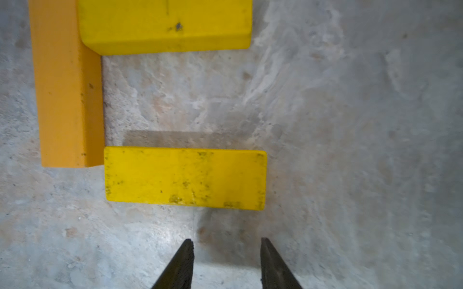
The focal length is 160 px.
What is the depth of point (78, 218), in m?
0.114
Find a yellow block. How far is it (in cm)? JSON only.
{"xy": [187, 177], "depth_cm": 8.9}
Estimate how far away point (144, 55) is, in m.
0.100
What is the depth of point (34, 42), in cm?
8.9
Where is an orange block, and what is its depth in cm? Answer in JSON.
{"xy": [66, 63], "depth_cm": 8.9}
